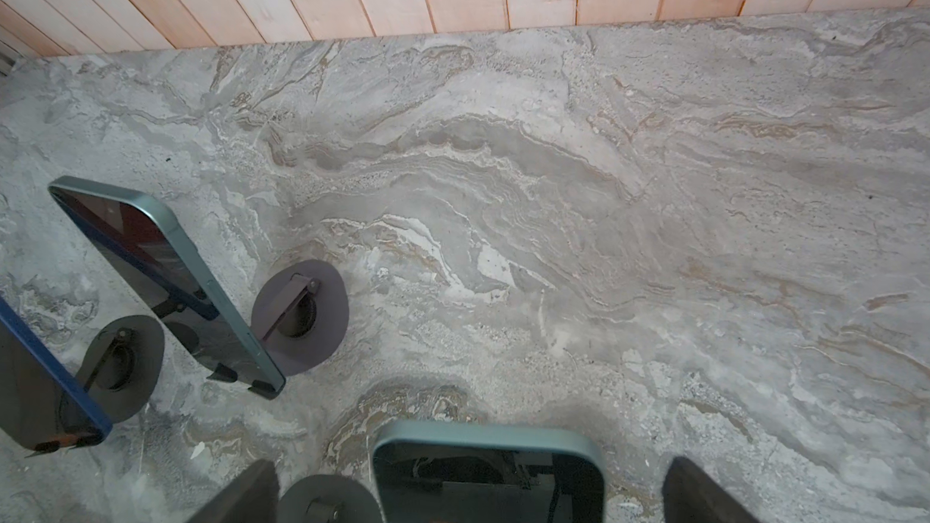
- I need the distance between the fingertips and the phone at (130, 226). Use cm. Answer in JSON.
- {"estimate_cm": 19.0}
